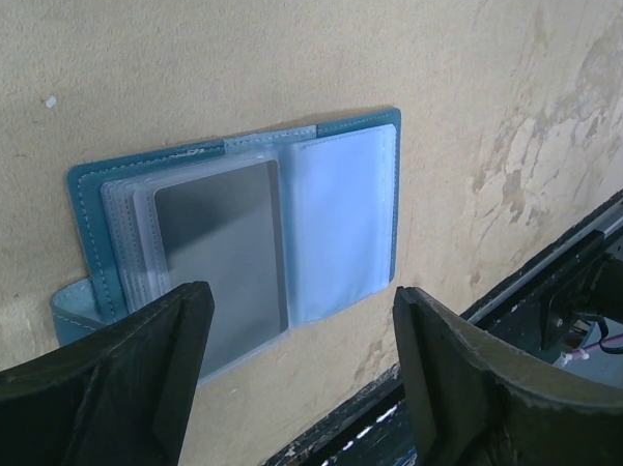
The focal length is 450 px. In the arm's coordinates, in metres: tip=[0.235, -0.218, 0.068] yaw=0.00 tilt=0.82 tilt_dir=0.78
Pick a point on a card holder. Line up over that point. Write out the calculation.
Card holder: pixel (255, 212)
Going straight down, the gripper lands at: (237, 252)
Offset right in the picture ≈ 0.010 m
Offset up in the picture ≈ 0.015 m
Picture right, in the arm's axes = (cos(yaw), sin(yaw)) = (cos(0.00), sin(0.00)) = (1.000, 0.000)
Picture up, in the arm's axes = (-sin(yaw), cos(yaw)) = (0.000, 1.000)
Move = offset right · picture right + offset up · picture up = 0.010 · (1.000, 0.000) + 0.015 · (0.000, 1.000) = (0.010, 0.015) m
Goal = tip + move = (0.235, -0.218) + (0.010, 0.015) = (0.245, -0.203) m
Length of the move = √(0.010² + 0.015²) = 0.018 m
Lined up already (within 0.02 m)? 0.018 < 0.02, so yes
